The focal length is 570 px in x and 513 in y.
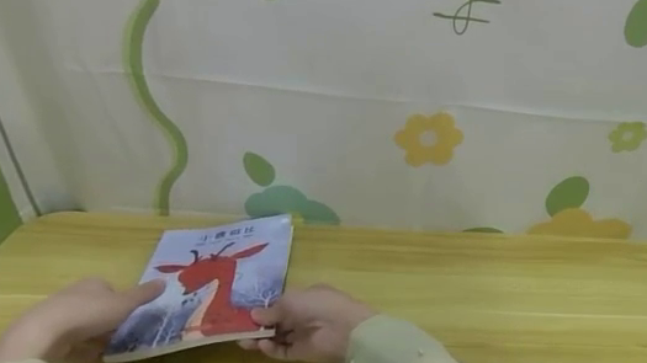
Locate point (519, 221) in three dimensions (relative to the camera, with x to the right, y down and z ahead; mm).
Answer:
(253, 59, 715)

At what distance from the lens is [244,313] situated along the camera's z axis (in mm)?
569

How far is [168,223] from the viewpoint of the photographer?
787 millimetres

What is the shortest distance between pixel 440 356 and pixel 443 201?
0.335 meters

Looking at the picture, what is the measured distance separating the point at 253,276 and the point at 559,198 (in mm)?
379

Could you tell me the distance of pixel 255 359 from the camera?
569 mm

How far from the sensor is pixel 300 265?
70.0cm

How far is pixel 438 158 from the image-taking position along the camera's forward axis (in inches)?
26.61

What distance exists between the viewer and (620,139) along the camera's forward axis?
2.042 feet

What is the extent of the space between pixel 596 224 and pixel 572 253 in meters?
0.060

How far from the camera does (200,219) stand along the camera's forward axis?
30.81 inches

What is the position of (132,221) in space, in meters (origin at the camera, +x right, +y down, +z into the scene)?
(-0.225, 0.055, 0.780)

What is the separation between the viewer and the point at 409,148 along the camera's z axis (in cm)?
67.1

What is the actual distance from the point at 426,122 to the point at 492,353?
28.9 centimetres

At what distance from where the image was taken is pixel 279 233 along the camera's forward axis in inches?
27.46

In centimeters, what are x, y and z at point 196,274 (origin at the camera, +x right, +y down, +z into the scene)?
(-12.8, 10.9, 65.4)
